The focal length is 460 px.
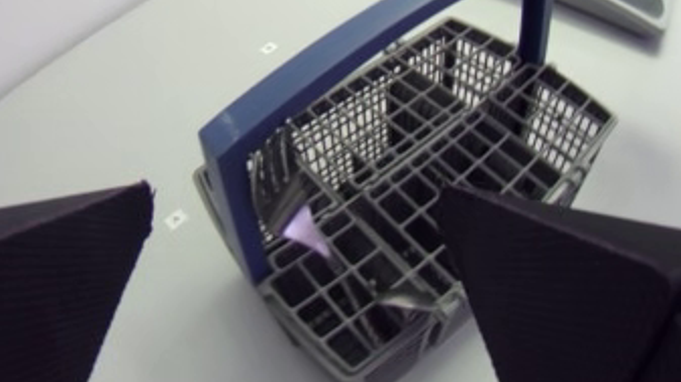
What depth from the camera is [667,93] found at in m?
0.400

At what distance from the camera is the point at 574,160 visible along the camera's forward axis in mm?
235

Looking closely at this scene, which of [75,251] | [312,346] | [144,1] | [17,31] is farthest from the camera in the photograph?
[144,1]

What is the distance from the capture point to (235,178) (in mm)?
155

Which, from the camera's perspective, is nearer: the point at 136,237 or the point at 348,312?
the point at 136,237

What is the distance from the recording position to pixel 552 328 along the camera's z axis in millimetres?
69

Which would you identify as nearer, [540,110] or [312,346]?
[312,346]

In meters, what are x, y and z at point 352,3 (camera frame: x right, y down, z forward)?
(0.018, -0.234, 0.541)

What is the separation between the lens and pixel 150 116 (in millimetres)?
457

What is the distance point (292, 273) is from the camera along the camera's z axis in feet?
0.694

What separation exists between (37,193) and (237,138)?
0.386 m

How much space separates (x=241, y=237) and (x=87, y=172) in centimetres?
32.3

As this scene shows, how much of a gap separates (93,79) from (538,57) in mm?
504

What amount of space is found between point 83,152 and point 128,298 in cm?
19.1

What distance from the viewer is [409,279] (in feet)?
0.675

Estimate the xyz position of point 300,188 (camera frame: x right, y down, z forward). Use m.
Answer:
(-0.016, -0.001, 0.180)

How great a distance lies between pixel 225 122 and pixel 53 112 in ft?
1.502

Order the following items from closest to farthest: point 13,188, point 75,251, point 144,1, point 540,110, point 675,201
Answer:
point 75,251 → point 540,110 → point 675,201 → point 13,188 → point 144,1

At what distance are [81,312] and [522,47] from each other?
0.278m

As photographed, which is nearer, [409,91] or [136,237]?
[136,237]

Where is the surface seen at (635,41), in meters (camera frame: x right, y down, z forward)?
(0.362, -0.157, 0.450)

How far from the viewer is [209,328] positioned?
1.059 ft

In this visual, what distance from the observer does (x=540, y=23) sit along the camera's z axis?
0.787 ft
